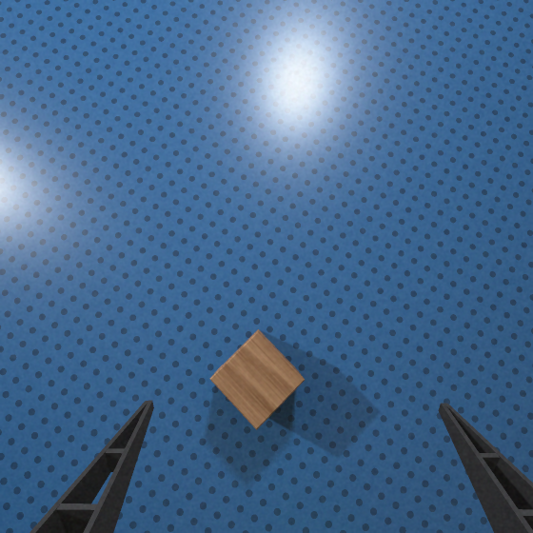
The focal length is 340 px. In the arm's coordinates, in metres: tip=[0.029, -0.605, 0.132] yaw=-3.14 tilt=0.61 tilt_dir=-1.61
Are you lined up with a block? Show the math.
Block: at (257, 379)
Going straight down, the gripper lands at: (279, 367)
Gap right in the image ≈ -0.015 m
Gap up in the image ≈ -0.008 m
Image right, in the arm's axes = (cos(yaw), sin(yaw)) = (cos(-3.14), sin(-3.14)) = (-1.000, -0.002)
Image up, in the arm's axes = (-sin(yaw), cos(yaw)) = (0.002, -1.000)
Move = gap right * image right + gap up * image up = -0.015 * (-1.000, -0.002) + (-0.008) * (0.002, -1.000) = (0.015, 0.008) m
Target = tip + move = (0.029, -0.605) + (0.015, 0.008) = (0.044, -0.597) m
Distance to move = sqrt(0.015^2 + 0.008^2) = 0.017 m
Lined up (within 0.02 m)? 0.017 < 0.02, so yes
